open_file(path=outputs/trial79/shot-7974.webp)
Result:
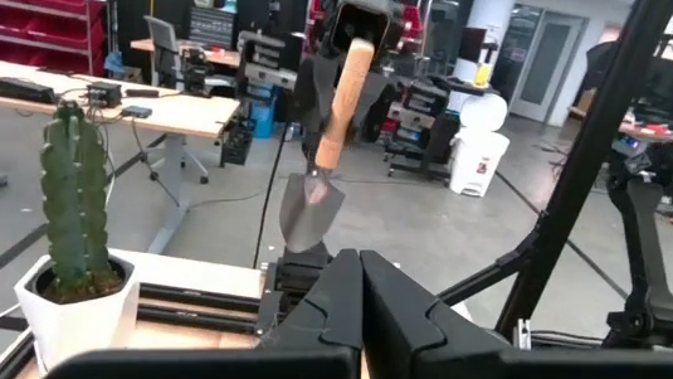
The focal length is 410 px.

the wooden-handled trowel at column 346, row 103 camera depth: 0.29 m
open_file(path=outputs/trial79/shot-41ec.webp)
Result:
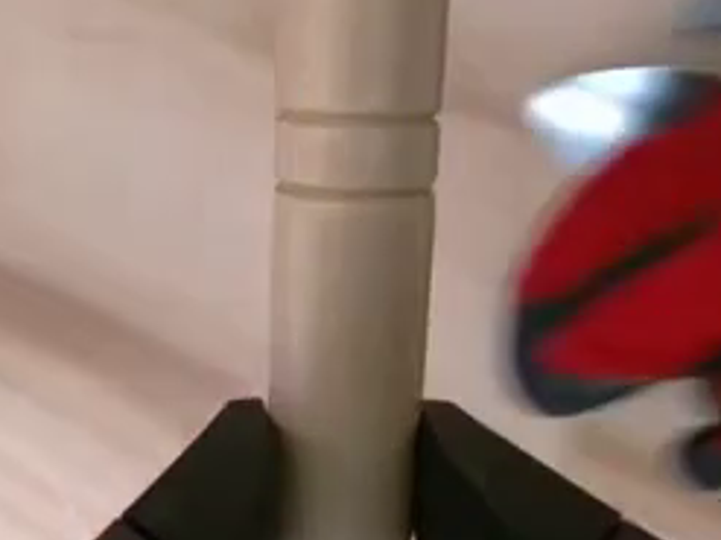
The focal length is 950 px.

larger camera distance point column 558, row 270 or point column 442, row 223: point column 442, row 223
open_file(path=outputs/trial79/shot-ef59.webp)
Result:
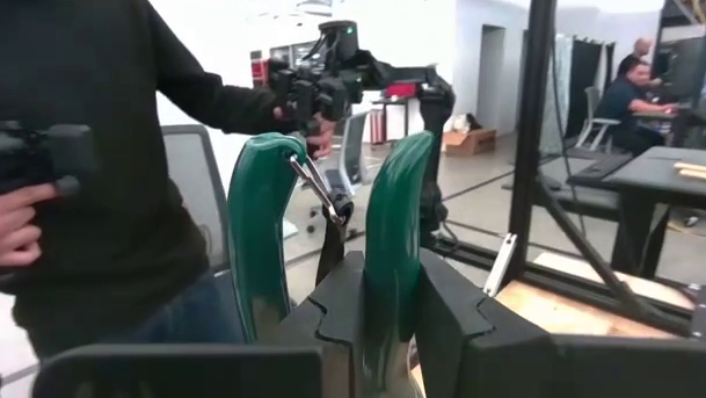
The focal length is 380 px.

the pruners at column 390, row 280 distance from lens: 0.09 m
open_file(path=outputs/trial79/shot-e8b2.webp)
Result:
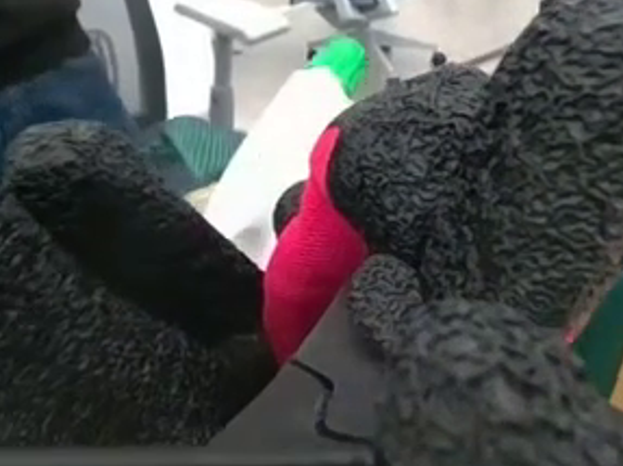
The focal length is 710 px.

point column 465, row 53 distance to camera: 3.29 m
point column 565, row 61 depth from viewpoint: 0.07 m
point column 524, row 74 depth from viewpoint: 0.07 m
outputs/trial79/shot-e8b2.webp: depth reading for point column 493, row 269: 0.07 m
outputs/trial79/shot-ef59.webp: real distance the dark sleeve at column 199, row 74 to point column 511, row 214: 0.70 m
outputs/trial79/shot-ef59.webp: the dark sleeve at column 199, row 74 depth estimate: 0.74 m
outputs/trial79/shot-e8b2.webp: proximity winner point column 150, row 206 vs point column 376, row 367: point column 376, row 367
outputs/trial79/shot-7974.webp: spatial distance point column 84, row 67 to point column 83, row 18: 0.49 m
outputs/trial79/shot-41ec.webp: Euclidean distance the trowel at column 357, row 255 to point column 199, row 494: 0.03 m
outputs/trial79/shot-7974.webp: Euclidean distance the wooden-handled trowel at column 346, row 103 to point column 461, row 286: 0.46 m
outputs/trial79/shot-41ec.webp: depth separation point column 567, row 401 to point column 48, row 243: 0.13 m
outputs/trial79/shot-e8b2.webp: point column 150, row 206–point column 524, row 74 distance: 0.06 m
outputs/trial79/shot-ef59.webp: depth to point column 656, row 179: 1.03 m
